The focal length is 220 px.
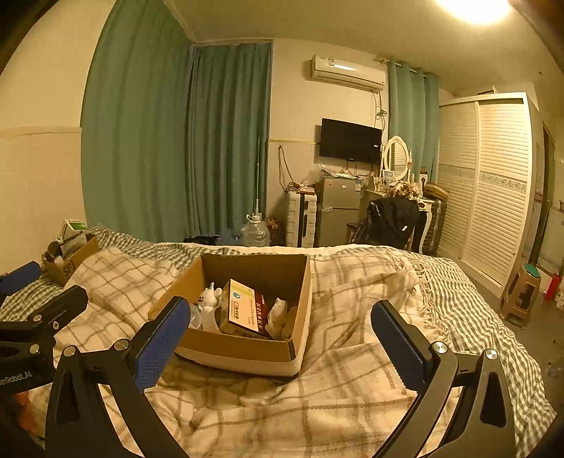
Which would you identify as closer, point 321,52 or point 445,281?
point 445,281

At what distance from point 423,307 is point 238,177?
2.26m

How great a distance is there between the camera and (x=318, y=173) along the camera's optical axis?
226.2 centimetres

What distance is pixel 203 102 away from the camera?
2017 millimetres

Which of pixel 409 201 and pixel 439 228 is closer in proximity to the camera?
pixel 409 201

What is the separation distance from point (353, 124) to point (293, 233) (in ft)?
4.54

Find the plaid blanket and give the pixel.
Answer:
[335,388]

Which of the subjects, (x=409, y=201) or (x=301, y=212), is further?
(x=301, y=212)

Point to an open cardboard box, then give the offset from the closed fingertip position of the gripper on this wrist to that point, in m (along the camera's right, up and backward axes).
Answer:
(252, 350), offset (-0.035, -0.099, -0.101)

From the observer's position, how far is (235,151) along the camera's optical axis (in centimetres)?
222.1

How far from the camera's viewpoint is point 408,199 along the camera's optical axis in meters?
1.34

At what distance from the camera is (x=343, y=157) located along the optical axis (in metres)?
2.24

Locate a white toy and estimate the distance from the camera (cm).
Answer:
(208, 298), 35.2 cm

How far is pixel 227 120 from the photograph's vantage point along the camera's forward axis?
83.55 inches

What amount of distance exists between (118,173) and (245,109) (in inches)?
62.95

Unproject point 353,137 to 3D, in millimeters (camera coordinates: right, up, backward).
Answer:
(799, 1097, -2153)

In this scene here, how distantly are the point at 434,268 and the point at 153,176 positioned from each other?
1.87 metres

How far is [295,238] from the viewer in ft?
6.94

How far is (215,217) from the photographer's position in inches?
97.13

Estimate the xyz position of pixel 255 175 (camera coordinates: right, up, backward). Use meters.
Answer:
(-0.300, 0.678, -2.348)
